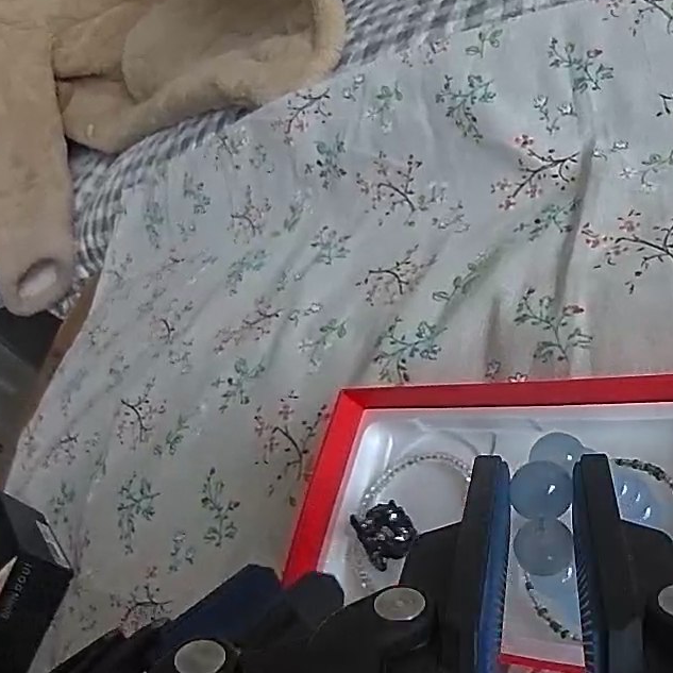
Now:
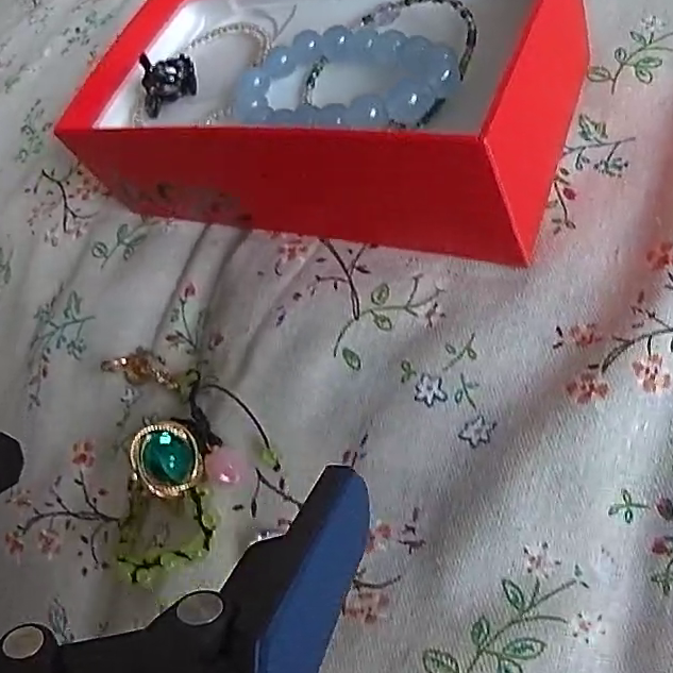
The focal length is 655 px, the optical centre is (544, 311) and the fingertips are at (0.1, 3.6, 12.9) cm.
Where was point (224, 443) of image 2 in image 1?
out of view
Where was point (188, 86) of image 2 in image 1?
[411, 542]
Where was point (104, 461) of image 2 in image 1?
out of view
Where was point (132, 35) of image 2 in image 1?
[325, 469]
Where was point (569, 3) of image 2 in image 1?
out of view
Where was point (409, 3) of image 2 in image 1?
[631, 446]
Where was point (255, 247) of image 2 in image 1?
out of view
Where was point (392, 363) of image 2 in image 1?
out of view
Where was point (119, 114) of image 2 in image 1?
[339, 561]
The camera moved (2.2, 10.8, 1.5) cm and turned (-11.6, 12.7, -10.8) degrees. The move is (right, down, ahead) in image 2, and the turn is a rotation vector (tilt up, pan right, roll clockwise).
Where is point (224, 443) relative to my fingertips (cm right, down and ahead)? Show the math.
Match in image 1: out of view, so can't triangulate
Depth ≈ 17.6 cm
Right of the camera ≈ -9.5 cm
Down from the camera ≈ 3.9 cm
Offset = (right, down, depth) − fingertips = (-9.5, 3.9, 17.6) − (0.1, 3.6, 12.9) = (-9.6, 0.3, 4.7) cm
Would closing now pinch that exact spot? no
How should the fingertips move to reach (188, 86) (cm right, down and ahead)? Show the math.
Match in image 1: (411, 542)
Lens distortion: too large to triangulate
Depth ≈ 21.0 cm
Right of the camera ≈ -13.4 cm
Down from the camera ≈ -8.5 cm
Offset = (right, down, depth) − fingertips = (-13.4, -8.5, 21.0) − (0.1, 3.6, 12.9) = (-13.5, -12.1, 8.1) cm
Would closing now pinch that exact spot? no
